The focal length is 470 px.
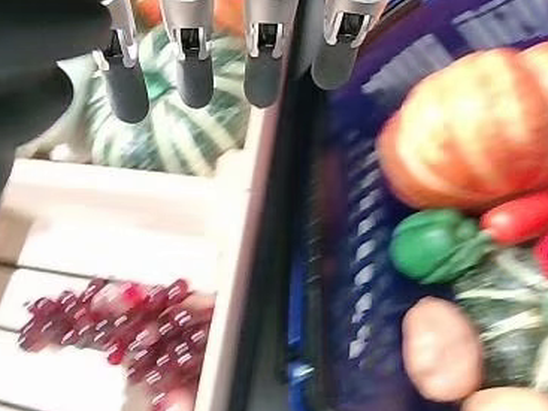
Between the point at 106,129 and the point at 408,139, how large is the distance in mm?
303

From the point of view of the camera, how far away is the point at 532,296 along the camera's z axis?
1.531ft

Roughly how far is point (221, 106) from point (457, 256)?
273 millimetres

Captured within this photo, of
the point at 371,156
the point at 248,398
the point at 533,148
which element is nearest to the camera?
the point at 248,398

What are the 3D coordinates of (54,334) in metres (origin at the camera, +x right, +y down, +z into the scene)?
(-0.225, 0.133, 0.465)

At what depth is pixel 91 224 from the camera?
0.522m

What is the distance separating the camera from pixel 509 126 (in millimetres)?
433

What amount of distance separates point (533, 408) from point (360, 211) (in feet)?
0.730

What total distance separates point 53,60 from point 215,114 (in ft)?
1.288

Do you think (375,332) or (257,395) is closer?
(257,395)

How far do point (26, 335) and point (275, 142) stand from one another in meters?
0.327

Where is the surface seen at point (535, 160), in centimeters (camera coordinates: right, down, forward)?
(22.8, -3.8, 44.4)

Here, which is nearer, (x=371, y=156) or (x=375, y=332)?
(x=375, y=332)

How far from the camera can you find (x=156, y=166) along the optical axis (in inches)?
17.22

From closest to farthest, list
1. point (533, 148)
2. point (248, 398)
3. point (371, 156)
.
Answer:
point (248, 398) → point (533, 148) → point (371, 156)

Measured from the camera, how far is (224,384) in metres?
0.322

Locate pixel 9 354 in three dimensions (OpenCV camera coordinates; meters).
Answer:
(-0.282, 0.160, 0.479)

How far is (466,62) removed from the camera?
0.470m

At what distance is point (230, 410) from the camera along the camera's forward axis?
1.068ft

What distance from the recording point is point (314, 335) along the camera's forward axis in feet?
1.282

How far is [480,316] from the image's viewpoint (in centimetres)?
48.1

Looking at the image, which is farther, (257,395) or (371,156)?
(371,156)

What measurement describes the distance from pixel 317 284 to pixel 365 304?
7.0 centimetres
